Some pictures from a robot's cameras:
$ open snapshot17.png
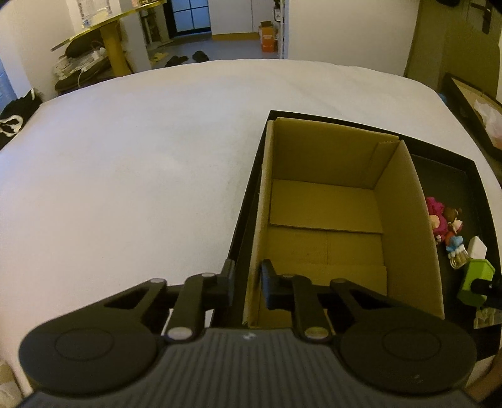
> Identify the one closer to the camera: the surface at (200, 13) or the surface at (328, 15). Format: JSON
{"value": "surface at (328, 15)"}
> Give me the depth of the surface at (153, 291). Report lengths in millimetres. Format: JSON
{"value_mm": 86}
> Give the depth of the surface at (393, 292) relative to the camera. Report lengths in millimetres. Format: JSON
{"value_mm": 194}
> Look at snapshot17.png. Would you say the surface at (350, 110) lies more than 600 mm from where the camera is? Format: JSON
{"value": false}
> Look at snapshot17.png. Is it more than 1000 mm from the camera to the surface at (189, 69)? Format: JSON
{"value": false}
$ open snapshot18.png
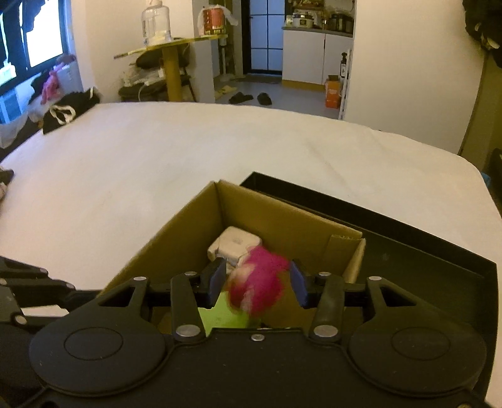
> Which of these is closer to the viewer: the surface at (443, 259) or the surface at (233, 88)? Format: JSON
{"value": "surface at (443, 259)"}
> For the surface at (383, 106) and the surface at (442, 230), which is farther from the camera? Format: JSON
{"value": "surface at (383, 106)"}
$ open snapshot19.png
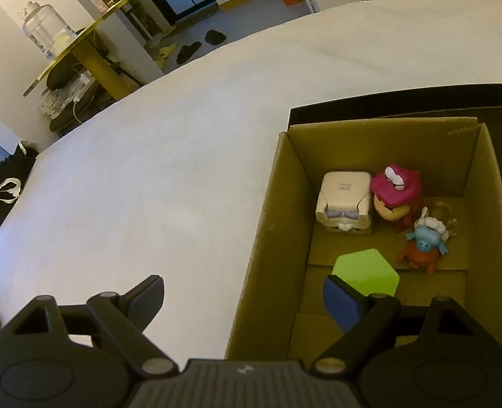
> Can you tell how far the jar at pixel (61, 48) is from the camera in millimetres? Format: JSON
{"value_mm": 636}
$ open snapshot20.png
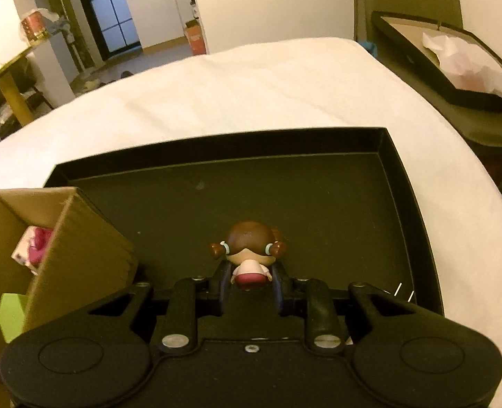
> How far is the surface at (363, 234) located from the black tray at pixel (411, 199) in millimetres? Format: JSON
{"value_mm": 50}
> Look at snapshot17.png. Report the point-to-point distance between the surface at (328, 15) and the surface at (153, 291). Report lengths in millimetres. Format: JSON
{"value_mm": 1666}
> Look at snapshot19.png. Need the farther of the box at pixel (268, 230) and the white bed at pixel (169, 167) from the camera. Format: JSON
{"value": "white bed"}
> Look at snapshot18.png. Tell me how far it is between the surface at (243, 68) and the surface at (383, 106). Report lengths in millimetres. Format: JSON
{"value_mm": 2327}
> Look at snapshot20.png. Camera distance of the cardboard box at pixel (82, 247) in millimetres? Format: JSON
{"value_mm": 134}
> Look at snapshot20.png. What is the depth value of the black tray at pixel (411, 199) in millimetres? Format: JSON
{"value_mm": 183}
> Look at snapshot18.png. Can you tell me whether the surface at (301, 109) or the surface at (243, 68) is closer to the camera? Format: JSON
{"value": "surface at (301, 109)"}
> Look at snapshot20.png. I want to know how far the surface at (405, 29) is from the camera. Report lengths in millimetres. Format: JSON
{"value_mm": 433}
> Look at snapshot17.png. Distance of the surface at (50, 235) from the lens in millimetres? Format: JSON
{"value_mm": 289}
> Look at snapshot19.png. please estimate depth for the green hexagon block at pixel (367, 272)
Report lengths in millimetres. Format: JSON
{"value_mm": 181}
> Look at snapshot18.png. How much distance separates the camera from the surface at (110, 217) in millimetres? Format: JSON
{"value_mm": 340}
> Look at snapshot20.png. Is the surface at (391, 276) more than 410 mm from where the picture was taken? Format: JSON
{"value": false}
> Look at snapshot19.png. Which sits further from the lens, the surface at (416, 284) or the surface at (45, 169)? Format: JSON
{"value": "surface at (45, 169)"}
